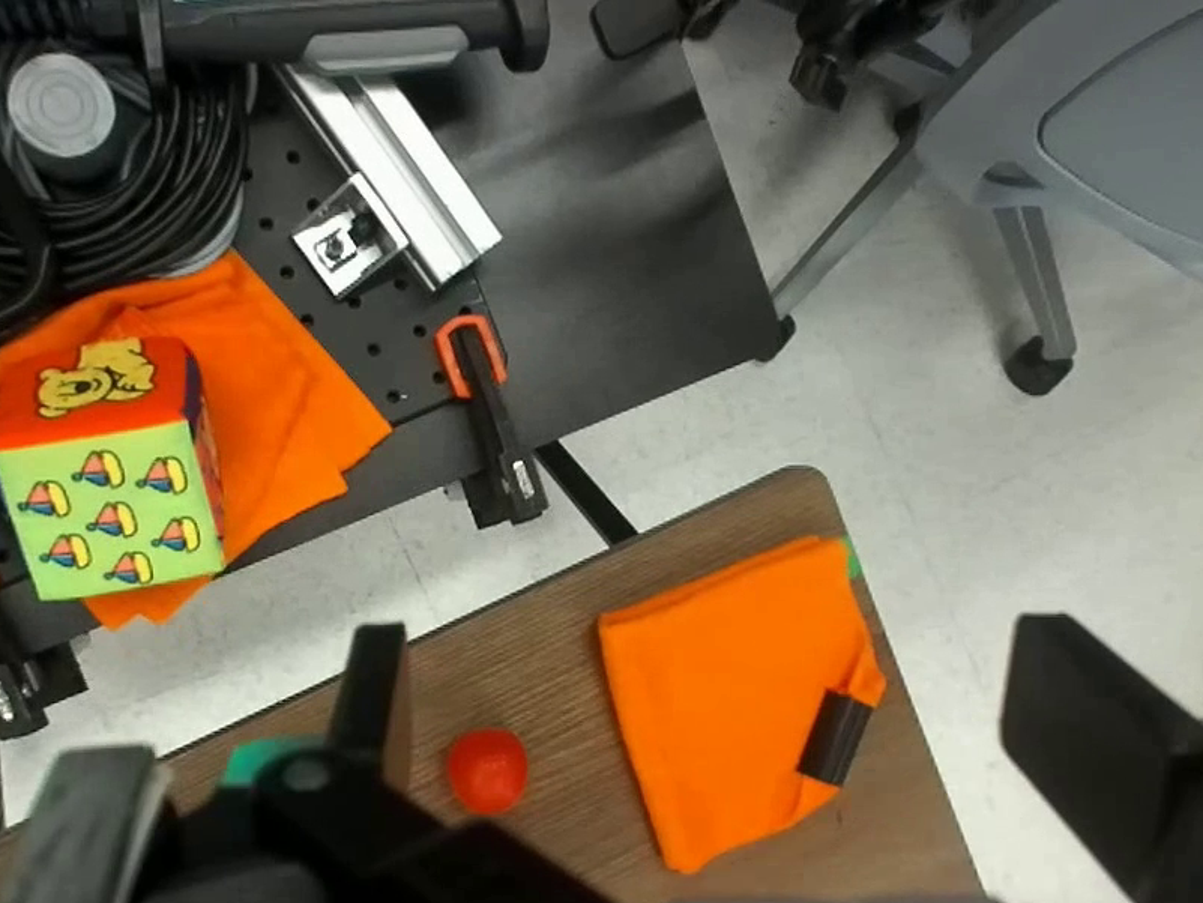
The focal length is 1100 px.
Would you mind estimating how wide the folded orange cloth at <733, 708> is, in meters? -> 0.157 m
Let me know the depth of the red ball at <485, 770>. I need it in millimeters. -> 574 mm
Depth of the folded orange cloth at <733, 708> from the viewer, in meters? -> 0.614 m
